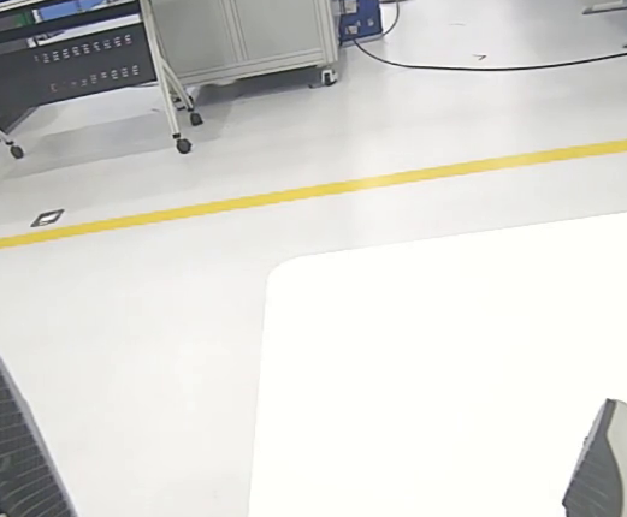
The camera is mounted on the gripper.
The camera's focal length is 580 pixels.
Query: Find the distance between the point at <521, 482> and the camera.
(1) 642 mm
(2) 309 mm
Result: (2)
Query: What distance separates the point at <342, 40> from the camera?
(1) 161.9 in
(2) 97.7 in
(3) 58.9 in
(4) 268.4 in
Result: (1)
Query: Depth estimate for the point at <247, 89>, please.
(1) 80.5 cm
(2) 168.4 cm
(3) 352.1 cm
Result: (3)
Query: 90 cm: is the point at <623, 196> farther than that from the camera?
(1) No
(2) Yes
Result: (2)
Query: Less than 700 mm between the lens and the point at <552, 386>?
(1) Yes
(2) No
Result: (1)
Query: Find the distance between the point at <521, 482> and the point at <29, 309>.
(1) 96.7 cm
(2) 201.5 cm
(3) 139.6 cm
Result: (2)
